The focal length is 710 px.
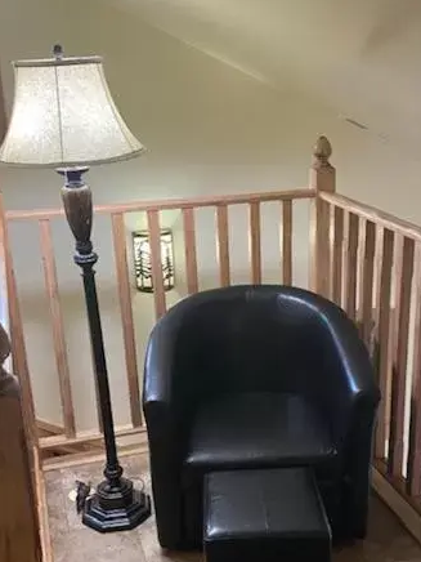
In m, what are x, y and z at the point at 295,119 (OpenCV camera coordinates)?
(0.50, -0.94, 4.18)

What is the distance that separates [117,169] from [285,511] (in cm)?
262

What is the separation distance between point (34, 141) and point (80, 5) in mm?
2071

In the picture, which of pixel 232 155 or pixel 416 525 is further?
pixel 232 155

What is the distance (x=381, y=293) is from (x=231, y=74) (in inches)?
82.2

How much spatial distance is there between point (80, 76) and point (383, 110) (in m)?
1.54

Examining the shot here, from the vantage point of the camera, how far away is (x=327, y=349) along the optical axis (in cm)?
239

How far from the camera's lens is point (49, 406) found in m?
4.25

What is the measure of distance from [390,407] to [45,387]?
2400 mm

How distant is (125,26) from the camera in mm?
3931

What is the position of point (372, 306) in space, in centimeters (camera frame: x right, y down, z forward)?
(61, 9, 263)

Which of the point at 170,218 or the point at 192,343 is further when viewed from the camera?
the point at 170,218

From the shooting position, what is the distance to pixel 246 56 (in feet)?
11.8

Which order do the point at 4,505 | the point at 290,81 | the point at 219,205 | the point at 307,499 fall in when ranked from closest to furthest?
1. the point at 4,505
2. the point at 307,499
3. the point at 219,205
4. the point at 290,81

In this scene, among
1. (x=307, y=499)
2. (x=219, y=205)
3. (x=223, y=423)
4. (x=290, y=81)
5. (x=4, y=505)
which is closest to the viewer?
(x=4, y=505)

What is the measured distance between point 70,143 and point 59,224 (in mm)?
2018

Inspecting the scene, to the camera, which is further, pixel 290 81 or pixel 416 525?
pixel 290 81

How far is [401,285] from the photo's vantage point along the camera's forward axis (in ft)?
7.48

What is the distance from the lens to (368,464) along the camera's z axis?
216cm

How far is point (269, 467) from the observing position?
2.13m

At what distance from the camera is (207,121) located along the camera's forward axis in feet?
13.5

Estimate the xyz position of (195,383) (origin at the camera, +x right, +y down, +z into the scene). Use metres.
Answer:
(-0.06, 0.37, 2.53)

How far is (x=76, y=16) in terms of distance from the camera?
12.7 ft
